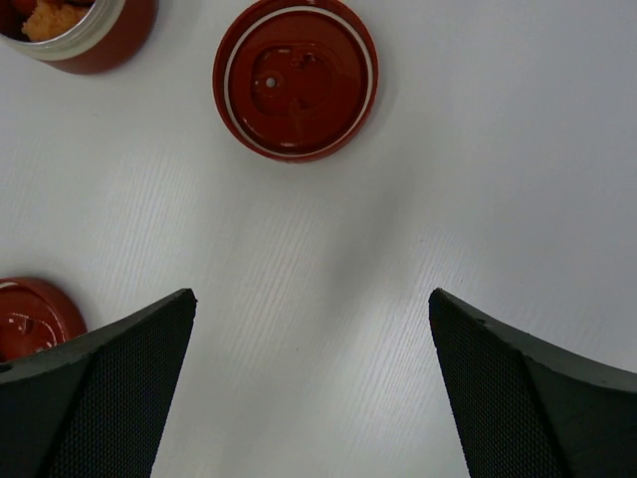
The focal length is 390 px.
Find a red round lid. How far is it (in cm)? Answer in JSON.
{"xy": [295, 75], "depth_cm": 28.0}
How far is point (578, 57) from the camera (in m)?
0.260
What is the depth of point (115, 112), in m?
0.306
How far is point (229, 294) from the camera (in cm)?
30.0
